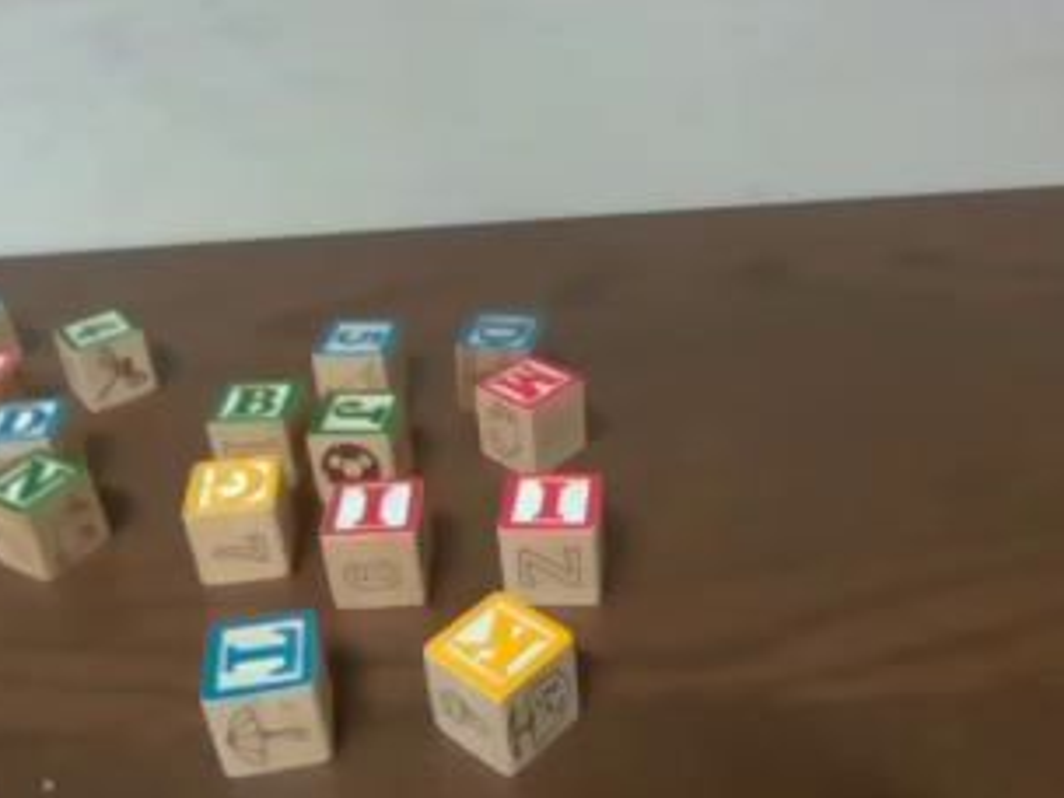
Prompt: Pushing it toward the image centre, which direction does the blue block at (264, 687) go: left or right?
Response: right

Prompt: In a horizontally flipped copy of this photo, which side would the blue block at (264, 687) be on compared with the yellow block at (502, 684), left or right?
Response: right

